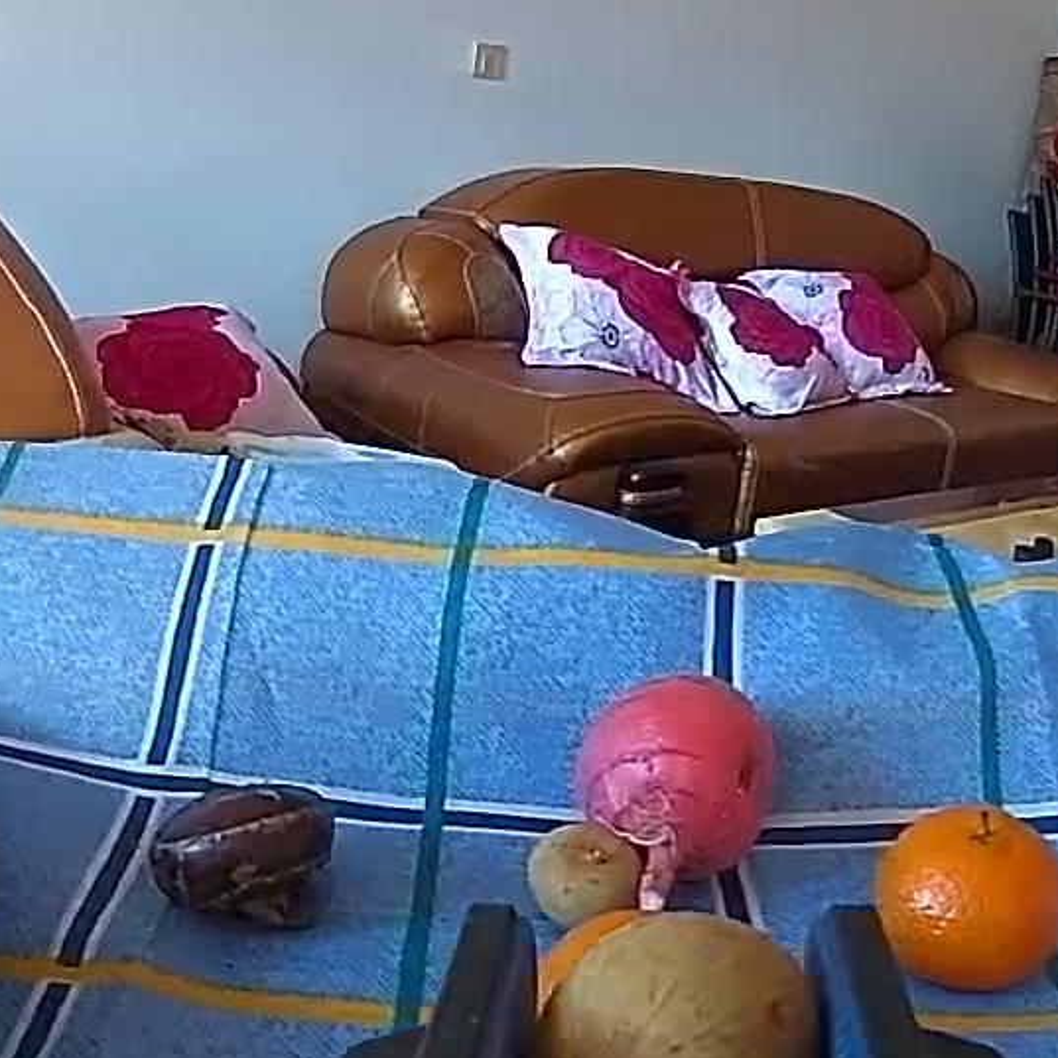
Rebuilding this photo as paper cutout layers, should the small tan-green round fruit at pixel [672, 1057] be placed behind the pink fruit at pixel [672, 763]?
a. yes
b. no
b

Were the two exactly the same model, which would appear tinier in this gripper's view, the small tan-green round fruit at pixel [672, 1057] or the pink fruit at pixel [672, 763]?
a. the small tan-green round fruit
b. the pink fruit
b

